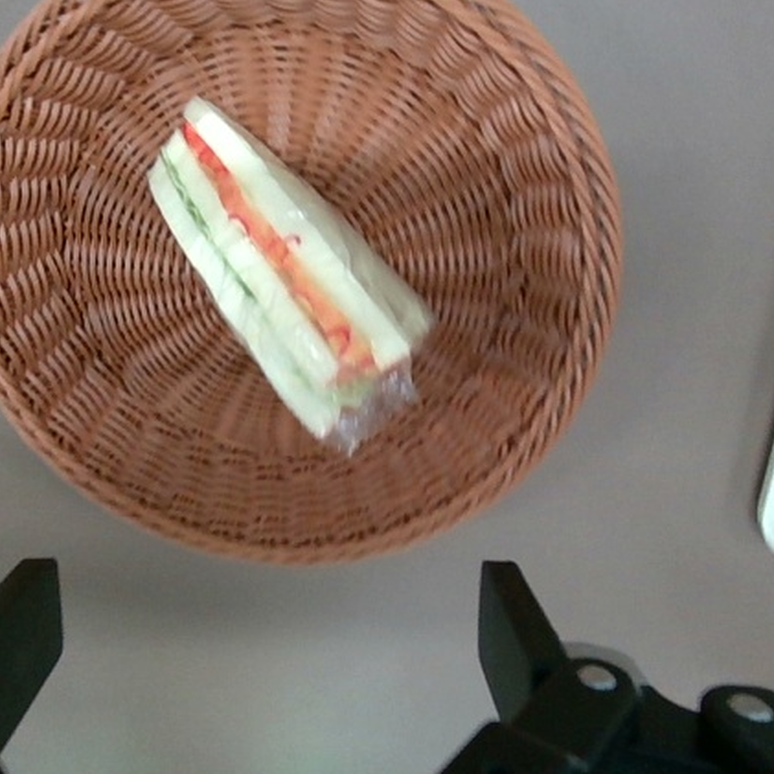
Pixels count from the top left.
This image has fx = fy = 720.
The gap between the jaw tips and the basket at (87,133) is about 242 millimetres.
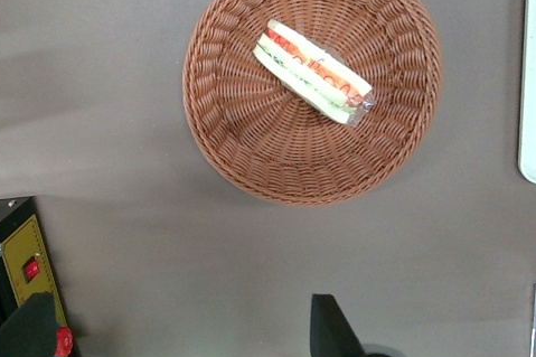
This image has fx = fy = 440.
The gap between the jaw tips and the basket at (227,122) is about 408 millimetres.
